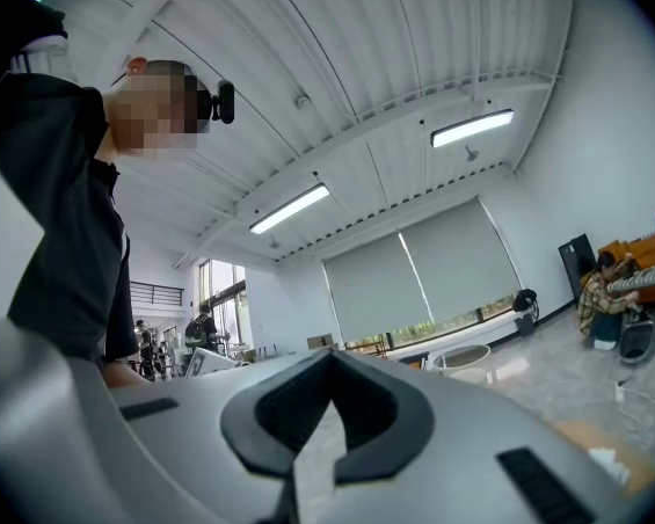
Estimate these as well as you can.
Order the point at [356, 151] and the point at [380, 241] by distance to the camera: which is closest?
the point at [356, 151]

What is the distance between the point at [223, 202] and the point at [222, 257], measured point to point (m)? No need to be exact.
Roughly 1.2 m in a straight line.

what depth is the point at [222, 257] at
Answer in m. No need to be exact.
Close to 3.0 m.

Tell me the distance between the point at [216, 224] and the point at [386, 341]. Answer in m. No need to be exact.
Around 3.6 m.

